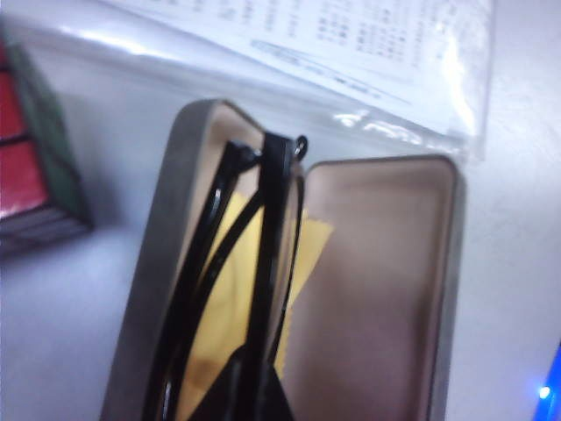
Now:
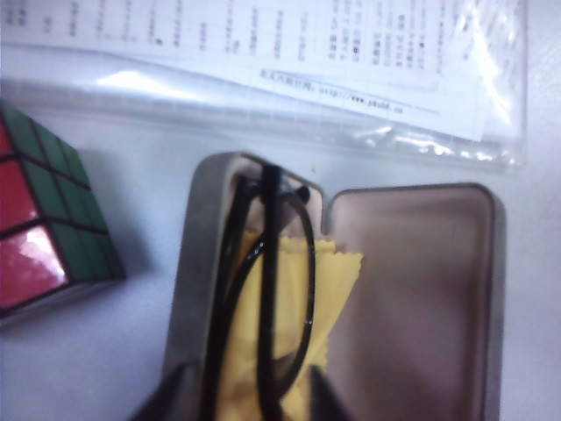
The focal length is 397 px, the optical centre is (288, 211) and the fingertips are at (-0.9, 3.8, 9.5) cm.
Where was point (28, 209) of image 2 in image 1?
[17, 123]
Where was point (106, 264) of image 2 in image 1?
[78, 205]
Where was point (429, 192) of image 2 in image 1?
[399, 164]
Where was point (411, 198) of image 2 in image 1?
[382, 170]
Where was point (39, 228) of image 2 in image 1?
[26, 144]
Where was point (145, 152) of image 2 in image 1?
[126, 104]
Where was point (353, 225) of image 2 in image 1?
[325, 197]
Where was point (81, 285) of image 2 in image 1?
[59, 212]
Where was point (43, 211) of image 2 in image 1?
[30, 129]
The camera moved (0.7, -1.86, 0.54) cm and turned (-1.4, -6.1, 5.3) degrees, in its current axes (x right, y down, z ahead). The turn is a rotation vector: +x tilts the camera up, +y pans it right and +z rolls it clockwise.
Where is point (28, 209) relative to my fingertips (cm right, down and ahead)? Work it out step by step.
Match in image 1: (17, 123)
Lens distortion: small
Corrected for the turn = (17, 123) rotated by (1.4, 6.1, -5.3) degrees = (67, 141)
Disparity in y = 141 - 209 = -68 px
Pixels from centre = 141 - 211 = -70 px
Depth = (focal length * move down - pixels from centre * move ahead) / disparity = (397 * (-1.86) - (-70) * 0.54) / (-68) = (-738.42 - (-37.8)) / (-68) = -700.62 / (-68) = 10.3 cm
Right of the camera = (x - centre x) * depth / focal length = (28 - 288) * 10.3 / 397 = -6.7 cm
Down from the camera = (y - centre y) * depth / focal length = (209 - 211) * 10.3 / 397 = -0.1 cm
Offset = (right, down, depth) - fingertips = (-6.7, -0.1, 10.3) - (-0.9, 3.8, 9.5) = (-5.8, -3.9, 0.8) cm
Between the fingers? no
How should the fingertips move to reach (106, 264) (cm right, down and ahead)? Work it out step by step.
Match in image 1: (78, 205)
Lens distortion: small
Corrected for the turn = (78, 205) rotated by (1.4, 6.1, -5.3) degrees = (129, 212)
Disparity in y = 212 - 264 = -52 px
Pixels from centre = 212 - 211 = 1 px
Depth = (focal length * move down - pixels from centre * move ahead) / disparity = (397 * (-1.86) - 1 * 0.54) / (-52) = (-738.42 - 0.54) / (-52) = -738.96 / (-52) = 14.2 cm
Right of the camera = (x - centre x) * depth / focal length = (106 - 288) * 14.2 / 397 = -6.5 cm
Down from the camera = (y - centre y) * depth / focal length = (264 - 211) * 14.2 / 397 = 1.9 cm
Offset = (right, down, depth) - fingertips = (-6.5, 1.9, 14.2) - (-0.9, 3.8, 9.5) = (-5.6, -1.9, 4.7) cm
Between the fingers? no
